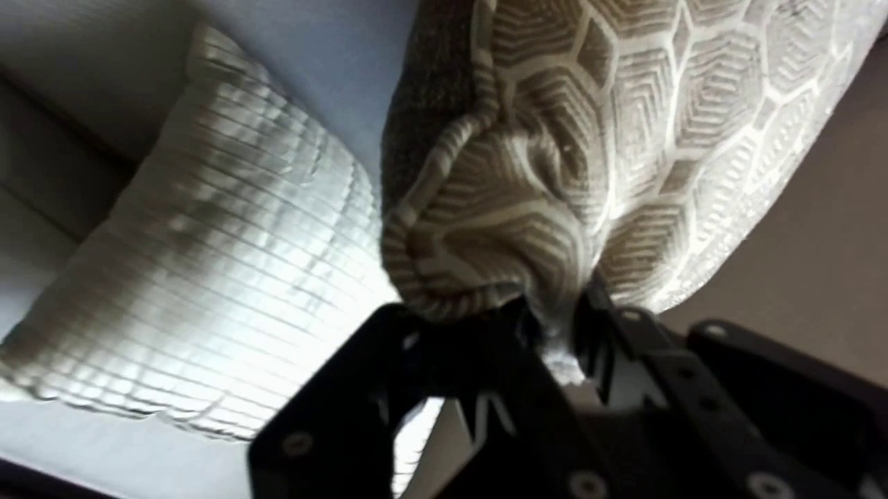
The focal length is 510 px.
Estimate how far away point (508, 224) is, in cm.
12.1
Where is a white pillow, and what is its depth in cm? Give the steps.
Position in the image: (214, 292)
Edge pixels: (139, 416), (320, 125)
Size in the image = √((320 - 139)² + (416 - 125)²) = 343 px
Real size ≈ 24.1 cm
Depth = focal length × real size / size in the image = 510 × 24.1 / 343 = 35.8 cm
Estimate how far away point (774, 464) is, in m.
0.07
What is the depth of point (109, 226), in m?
0.33
